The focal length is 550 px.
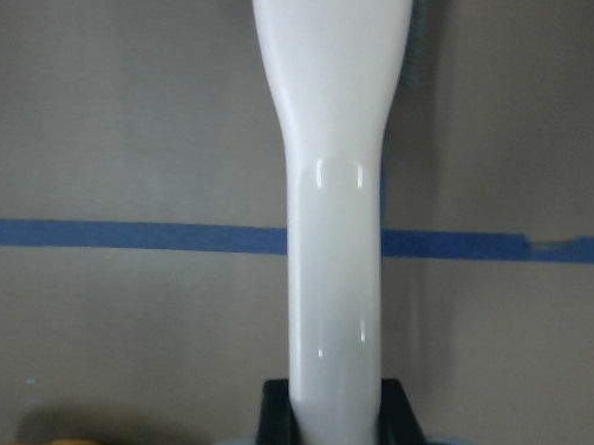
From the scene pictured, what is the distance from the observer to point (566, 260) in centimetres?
18.9

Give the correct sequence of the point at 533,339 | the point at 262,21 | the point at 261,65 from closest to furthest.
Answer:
the point at 262,21 < the point at 261,65 < the point at 533,339

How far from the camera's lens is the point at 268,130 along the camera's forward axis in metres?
0.181

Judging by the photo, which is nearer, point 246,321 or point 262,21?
point 262,21

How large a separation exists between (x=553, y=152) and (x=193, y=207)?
0.397 feet

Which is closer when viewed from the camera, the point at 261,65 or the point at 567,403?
the point at 261,65

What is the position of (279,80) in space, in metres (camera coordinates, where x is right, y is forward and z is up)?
(-0.004, 0.130, 0.034)

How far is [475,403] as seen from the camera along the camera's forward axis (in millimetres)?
209

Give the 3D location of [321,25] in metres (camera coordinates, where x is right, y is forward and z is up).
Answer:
(0.006, 0.125, 0.045)

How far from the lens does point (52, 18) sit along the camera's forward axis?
17.4 cm

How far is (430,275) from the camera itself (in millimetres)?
194

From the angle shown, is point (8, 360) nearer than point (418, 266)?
No

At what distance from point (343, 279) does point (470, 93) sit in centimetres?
8.2

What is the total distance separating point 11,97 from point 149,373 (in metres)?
0.112

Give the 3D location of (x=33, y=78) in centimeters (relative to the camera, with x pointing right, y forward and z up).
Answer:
(-8.7, 18.0, 4.8)

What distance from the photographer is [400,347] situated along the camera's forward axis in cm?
20.3

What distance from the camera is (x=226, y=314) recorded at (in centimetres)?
20.3

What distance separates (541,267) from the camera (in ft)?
0.625

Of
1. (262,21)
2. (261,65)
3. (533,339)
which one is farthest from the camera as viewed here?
(533,339)

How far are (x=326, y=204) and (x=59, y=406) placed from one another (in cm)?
15.8

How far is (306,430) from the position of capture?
5.25 inches

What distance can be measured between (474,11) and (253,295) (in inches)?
4.70

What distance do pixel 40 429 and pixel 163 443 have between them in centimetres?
5.1
